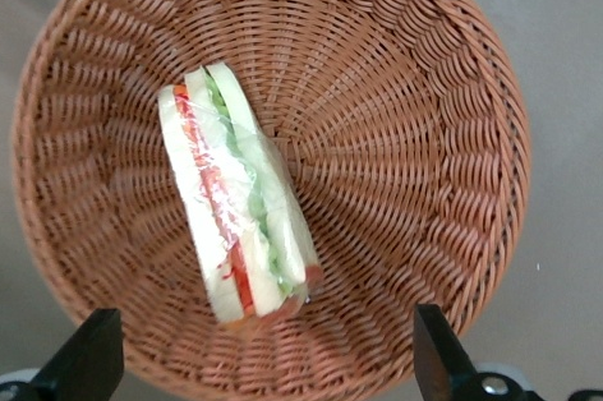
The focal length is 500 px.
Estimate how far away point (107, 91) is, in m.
0.317
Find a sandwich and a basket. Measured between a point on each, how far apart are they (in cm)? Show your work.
Sandwich: pixel (256, 253), depth ≈ 22.1 cm
Basket: pixel (376, 74), depth ≈ 31.0 cm
Difference across the image ≈ 11.2 cm
Depth difference = 31.0 - 22.1 = 8.9 cm
Distance = √(difference across the image² + depth difference²) = √(11.2² + 8.9²) = 14.3 cm
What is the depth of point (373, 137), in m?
0.313
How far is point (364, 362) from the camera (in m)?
0.296
